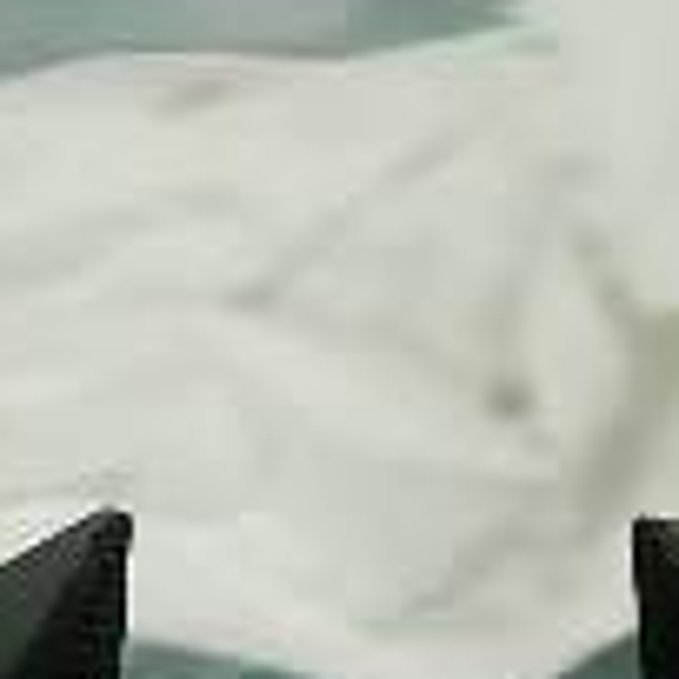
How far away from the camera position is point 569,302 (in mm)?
376

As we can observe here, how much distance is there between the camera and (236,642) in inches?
15.81

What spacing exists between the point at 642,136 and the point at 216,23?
10.0 cm

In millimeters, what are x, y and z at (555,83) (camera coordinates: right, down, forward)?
(49, -58, 362)

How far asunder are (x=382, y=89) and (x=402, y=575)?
119mm

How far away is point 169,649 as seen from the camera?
1.325 feet

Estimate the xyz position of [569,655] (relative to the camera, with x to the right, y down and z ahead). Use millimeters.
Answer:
(57, 78, 394)

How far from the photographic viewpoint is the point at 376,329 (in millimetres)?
380

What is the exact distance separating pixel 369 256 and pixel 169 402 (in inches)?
2.39

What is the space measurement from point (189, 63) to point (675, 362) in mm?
133

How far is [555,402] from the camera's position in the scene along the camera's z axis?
381 mm

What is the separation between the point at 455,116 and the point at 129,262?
0.276 ft

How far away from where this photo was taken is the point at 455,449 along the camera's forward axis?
386 mm

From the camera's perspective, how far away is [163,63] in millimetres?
367

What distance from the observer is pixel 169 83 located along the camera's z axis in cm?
36.8

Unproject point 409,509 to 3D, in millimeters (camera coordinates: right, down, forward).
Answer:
(17, 41, 390)

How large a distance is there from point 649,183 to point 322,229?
7.6 centimetres

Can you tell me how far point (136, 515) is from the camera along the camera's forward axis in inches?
15.63
